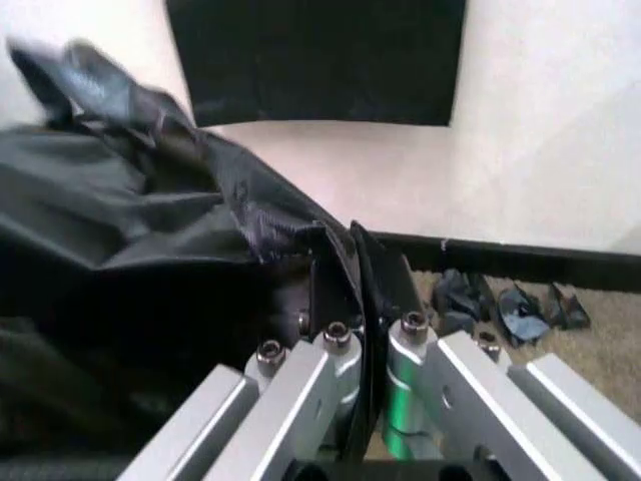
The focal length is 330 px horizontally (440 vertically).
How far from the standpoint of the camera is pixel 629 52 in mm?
289

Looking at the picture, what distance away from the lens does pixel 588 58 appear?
29.8 centimetres

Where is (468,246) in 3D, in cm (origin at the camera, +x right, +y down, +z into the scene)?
(20.9, 0.3, 44.5)

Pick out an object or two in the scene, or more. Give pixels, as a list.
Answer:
- bag (119, 201)

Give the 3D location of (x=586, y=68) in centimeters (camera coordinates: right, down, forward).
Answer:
(25.6, -12.4, 30.3)

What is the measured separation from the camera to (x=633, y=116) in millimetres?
314

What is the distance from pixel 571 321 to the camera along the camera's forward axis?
40.5cm

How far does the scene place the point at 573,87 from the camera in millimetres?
313

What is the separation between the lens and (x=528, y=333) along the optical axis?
39.5 cm

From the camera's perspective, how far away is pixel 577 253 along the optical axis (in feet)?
1.349

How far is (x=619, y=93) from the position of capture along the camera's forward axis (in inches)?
12.07
